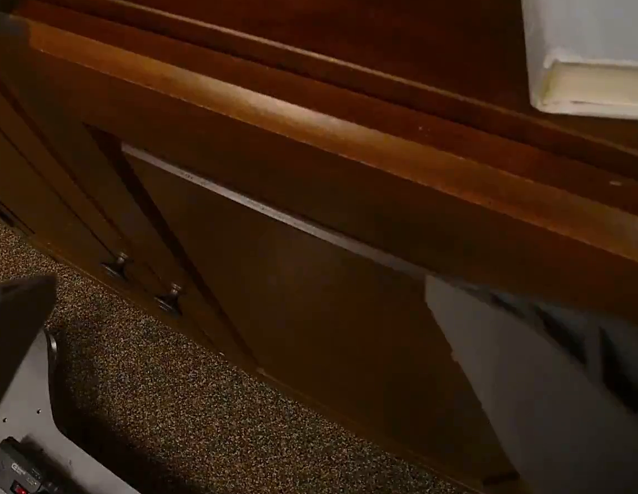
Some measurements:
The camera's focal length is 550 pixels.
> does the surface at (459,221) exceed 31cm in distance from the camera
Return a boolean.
False
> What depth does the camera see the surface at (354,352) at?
Close to 38.0cm.
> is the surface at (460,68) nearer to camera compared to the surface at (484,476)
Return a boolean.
True
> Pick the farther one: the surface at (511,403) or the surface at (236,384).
That's the surface at (236,384).
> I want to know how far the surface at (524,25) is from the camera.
14.8cm, roughly.
